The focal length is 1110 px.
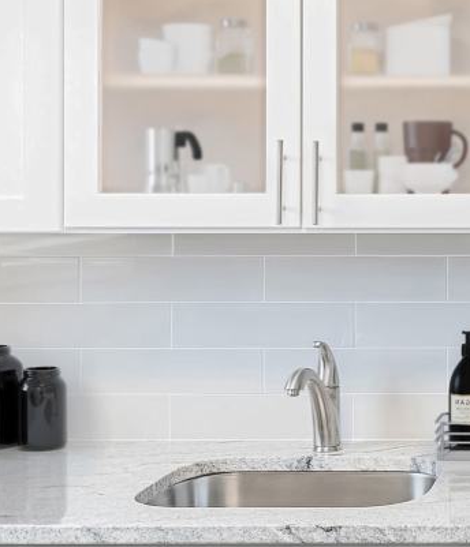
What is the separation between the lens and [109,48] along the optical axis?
7.01 feet

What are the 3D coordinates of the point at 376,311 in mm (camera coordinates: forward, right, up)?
(2452, 314, -85)

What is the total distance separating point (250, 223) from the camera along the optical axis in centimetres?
212

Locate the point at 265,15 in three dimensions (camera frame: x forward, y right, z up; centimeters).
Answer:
(210, 6, 49)

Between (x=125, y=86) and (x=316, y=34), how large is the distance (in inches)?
15.1

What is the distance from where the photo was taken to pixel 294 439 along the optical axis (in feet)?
8.08

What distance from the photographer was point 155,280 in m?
2.48

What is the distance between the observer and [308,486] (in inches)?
89.6

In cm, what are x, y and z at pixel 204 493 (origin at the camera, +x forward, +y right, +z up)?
(225, -6, -44)

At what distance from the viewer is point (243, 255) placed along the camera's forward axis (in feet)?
8.09

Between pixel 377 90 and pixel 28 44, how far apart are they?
68 cm

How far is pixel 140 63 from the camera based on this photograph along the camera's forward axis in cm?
214

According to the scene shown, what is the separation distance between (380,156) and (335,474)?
0.66m

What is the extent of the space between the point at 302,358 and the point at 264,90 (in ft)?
2.15

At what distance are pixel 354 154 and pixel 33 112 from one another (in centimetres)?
62

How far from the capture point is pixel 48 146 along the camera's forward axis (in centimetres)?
212

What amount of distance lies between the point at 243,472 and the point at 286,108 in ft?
2.46

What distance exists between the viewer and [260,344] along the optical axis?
2472 millimetres
